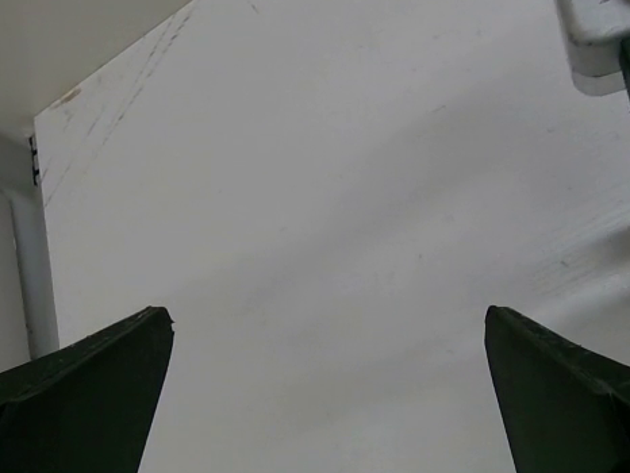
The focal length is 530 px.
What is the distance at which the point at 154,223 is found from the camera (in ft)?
1.60

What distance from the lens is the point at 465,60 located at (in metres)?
0.40

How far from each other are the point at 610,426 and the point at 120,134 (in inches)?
21.45

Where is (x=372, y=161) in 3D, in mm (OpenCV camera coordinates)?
(44, -57, 405)

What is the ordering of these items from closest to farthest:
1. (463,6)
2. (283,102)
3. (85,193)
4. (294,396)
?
(294,396), (463,6), (283,102), (85,193)

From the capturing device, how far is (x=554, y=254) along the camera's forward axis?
323 mm

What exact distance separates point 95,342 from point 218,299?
0.32 m

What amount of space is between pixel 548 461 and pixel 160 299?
1.306ft

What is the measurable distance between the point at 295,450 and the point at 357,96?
0.899 feet

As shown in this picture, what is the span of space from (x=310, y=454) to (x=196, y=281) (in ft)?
0.56

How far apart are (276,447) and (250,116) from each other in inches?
10.93

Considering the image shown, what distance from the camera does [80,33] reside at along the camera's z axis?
1.826 ft

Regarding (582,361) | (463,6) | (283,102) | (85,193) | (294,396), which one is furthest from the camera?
(85,193)

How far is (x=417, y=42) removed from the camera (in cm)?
42.1

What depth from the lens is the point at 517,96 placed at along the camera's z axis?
1.207 feet

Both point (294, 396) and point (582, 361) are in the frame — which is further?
point (294, 396)

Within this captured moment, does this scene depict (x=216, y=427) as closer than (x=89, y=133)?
Yes

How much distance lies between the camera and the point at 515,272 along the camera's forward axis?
33.0 cm

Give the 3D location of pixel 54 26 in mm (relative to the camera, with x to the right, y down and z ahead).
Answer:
(-256, -207, 542)

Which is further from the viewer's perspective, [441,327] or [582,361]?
[441,327]

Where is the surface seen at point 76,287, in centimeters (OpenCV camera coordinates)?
(-22.4, 4.8, 50.7)

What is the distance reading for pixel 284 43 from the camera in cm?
48.5

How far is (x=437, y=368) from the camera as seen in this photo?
1.094 feet
